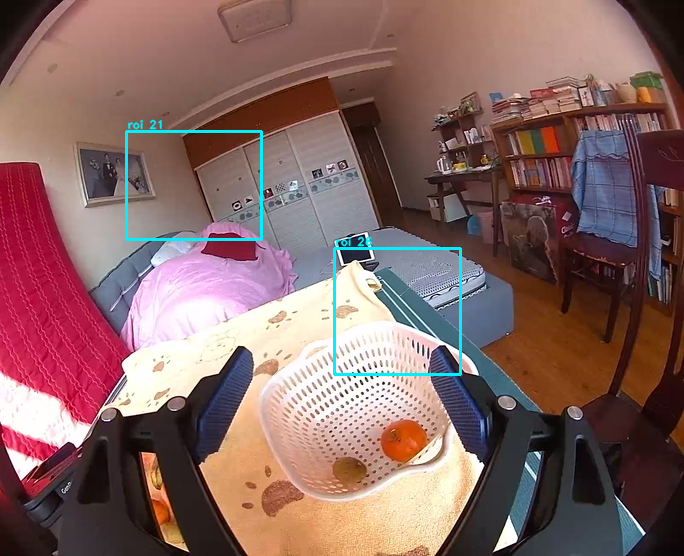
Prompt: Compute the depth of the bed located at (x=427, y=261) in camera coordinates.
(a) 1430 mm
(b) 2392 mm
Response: (a)

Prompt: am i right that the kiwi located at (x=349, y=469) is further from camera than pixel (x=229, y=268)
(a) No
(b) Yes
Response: (a)

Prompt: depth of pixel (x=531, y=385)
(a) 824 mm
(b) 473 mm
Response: (a)

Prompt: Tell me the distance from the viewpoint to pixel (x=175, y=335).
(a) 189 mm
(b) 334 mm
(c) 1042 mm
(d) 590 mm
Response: (c)

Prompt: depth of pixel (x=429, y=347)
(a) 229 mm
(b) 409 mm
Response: (a)

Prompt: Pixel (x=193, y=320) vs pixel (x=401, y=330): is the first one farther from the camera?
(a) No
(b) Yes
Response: (b)

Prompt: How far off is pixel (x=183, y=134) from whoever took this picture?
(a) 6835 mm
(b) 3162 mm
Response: (b)

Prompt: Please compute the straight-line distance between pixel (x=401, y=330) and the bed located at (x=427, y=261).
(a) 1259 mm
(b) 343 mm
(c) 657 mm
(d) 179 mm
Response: (a)

